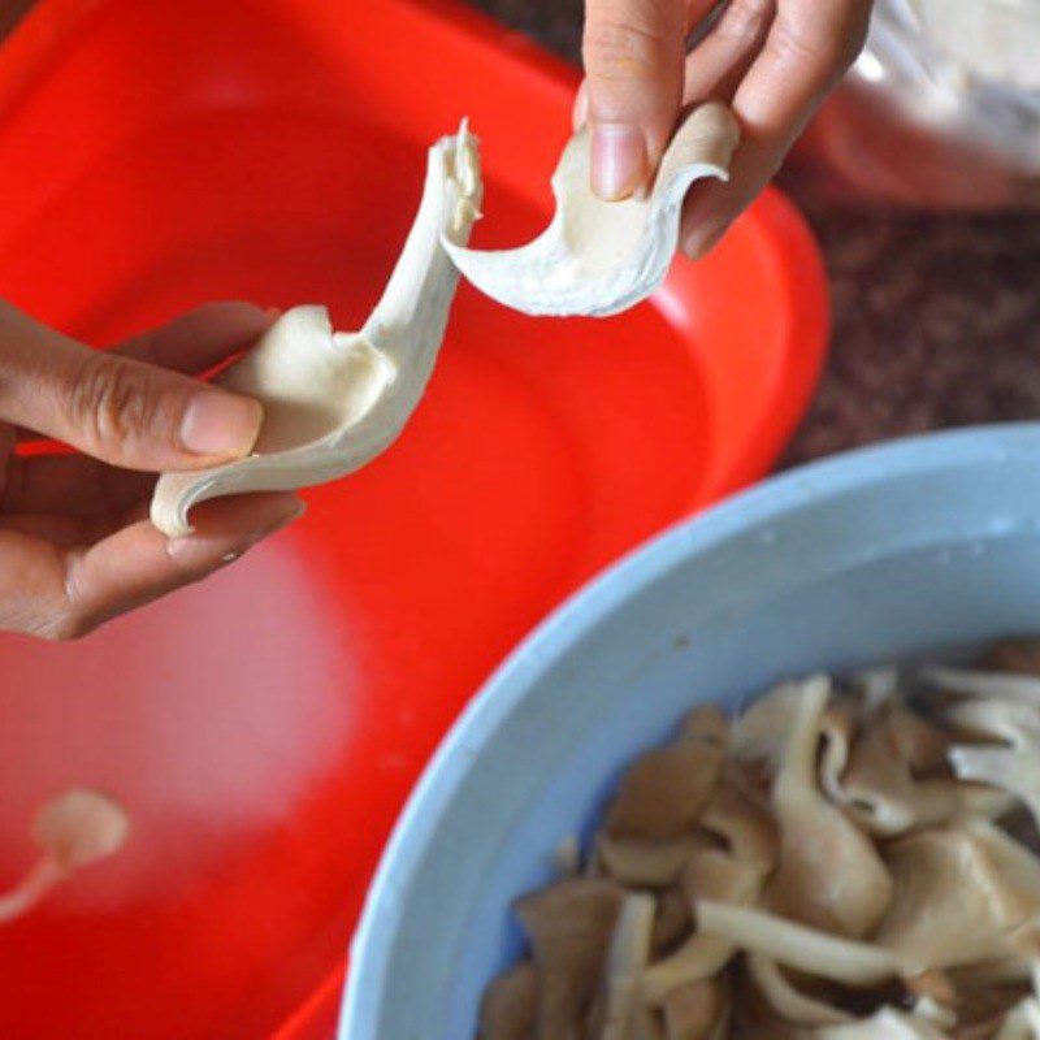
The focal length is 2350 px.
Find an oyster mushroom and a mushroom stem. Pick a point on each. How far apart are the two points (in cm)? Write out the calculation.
Oyster mushroom: at (346, 369), depth ≈ 42.8 cm
Mushroom stem: at (798, 944), depth ≈ 51.6 cm
Offset across the image ≈ 15.2 cm
Depth offset = 51.6 − 42.8 = 8.8 cm
Total distance = √(offset across the image² + depth offset²) = √(15.2² + 8.8²) = 17.6 cm
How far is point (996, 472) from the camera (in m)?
0.518
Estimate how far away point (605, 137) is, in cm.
41.9
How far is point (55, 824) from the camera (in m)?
0.599
